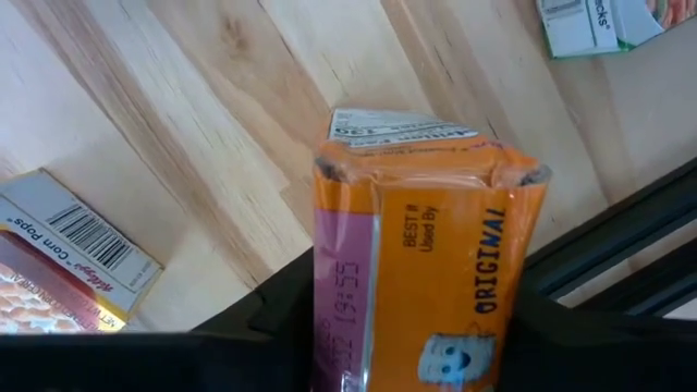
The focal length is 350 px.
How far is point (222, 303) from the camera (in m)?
0.192
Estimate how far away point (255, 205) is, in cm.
17.9
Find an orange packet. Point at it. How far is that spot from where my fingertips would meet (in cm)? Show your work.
Where the fingertips would meet: at (384, 261), depth: about 11.0 cm
Orange packet: at (419, 261), depth: about 6.1 cm
Forward = object depth - fingertip depth = 6.1 - 11.0 = -4.9 cm
Right of the fingertips: about 0.2 cm
Down from the fingertips: about -0.8 cm
Total distance = sqrt(forward^2 + right^2 + down^2) = sqrt((-4.9)^2 + 0.2^2 + (-0.8)^2) = 5.0 cm
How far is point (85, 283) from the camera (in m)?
0.136
